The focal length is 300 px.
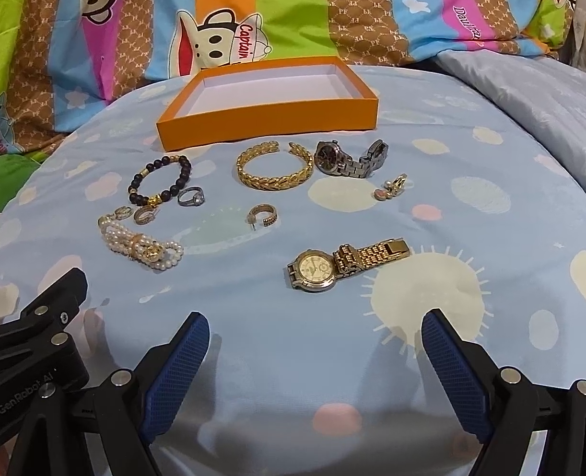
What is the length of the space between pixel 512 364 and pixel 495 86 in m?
0.392

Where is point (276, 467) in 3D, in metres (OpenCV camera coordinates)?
(-0.008, 0.090, 0.091)

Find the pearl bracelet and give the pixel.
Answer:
(142,246)

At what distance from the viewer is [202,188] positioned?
0.218m

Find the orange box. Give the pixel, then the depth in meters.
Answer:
(266, 126), 0.254 meters

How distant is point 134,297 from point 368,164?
0.181 m

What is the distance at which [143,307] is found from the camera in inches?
5.85

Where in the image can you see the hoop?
(264, 215)

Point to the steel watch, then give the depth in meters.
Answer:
(350,159), 0.207 meters

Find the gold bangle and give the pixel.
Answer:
[276, 174]

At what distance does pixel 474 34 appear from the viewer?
1.477ft

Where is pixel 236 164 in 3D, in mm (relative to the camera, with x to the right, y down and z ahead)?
(-44, -57, 223)

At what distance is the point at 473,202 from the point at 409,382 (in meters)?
0.138

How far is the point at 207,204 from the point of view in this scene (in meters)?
0.202

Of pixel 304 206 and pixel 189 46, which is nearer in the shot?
pixel 304 206

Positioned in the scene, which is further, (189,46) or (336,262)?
(189,46)

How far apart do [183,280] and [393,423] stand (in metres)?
0.129

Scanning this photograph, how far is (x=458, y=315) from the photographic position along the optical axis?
12.7cm

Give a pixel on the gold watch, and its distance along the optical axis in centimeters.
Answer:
[343, 265], 14.9 centimeters

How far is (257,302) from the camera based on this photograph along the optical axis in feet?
0.479

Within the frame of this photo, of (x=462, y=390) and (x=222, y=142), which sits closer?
(x=462, y=390)

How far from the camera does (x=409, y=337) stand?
0.124 meters

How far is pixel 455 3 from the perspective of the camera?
0.466m
